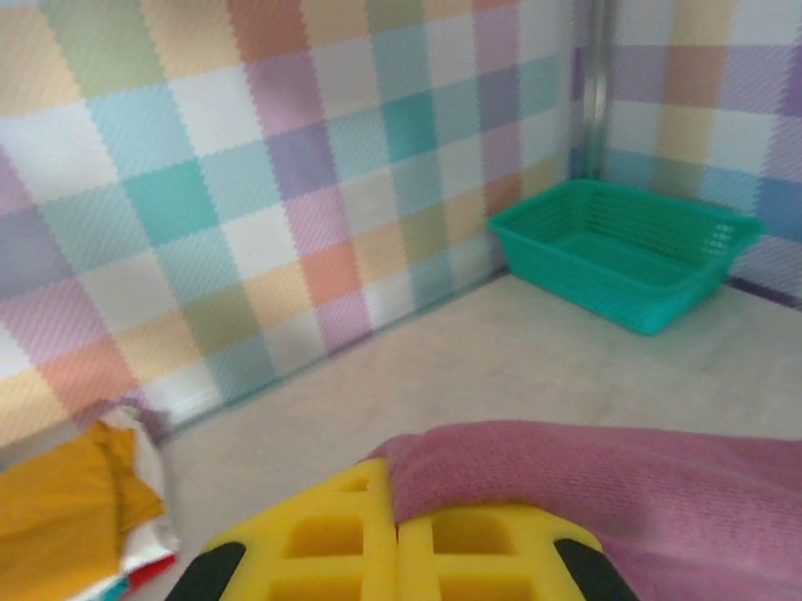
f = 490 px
To put the basket at pixel (633, 256) dead centre, is aiming the camera a bit more to the left the correct fix?

no

With the camera turning rightward, would whatever is at the centre of the current view leave the shot earlier or later than the cloth at pixel (694, 513)?

earlier

